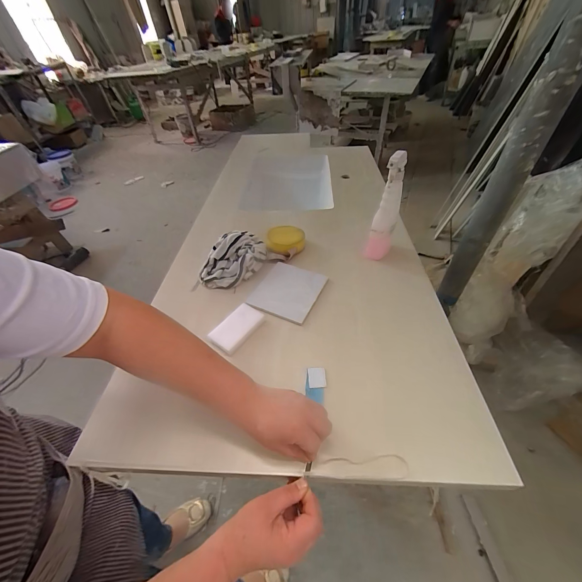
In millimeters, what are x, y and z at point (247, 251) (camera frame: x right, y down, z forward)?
(-109, -99, 662)

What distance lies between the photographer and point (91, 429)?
0.39 m

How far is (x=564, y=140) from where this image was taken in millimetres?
1199

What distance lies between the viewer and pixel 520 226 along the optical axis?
121.6 cm

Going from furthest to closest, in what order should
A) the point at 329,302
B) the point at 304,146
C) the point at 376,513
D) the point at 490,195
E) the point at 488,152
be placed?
the point at 488,152
the point at 304,146
the point at 376,513
the point at 490,195
the point at 329,302

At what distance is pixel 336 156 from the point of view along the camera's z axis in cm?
114.8

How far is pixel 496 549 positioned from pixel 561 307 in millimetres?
956

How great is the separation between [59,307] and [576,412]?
1.60 metres

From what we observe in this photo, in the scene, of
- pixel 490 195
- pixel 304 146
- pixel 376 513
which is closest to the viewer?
pixel 490 195

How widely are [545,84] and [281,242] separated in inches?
27.61

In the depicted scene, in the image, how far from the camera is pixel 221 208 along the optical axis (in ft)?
3.03

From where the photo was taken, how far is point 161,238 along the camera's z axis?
2.13 metres

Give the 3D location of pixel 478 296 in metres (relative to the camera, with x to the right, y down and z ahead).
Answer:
(0.777, 0.022, 1.106)

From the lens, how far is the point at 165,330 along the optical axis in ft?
1.14

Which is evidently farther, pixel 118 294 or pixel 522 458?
pixel 522 458

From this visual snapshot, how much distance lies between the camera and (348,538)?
2.863ft

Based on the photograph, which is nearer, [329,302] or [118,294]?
[118,294]

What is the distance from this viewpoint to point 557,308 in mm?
1160

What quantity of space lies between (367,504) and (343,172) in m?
1.21

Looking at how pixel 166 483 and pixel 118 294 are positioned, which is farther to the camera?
pixel 166 483

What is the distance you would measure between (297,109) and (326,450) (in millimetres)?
2419

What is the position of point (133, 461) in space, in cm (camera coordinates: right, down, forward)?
(-22.5, 24.3, 38.0)

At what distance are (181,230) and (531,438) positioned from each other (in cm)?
238.6
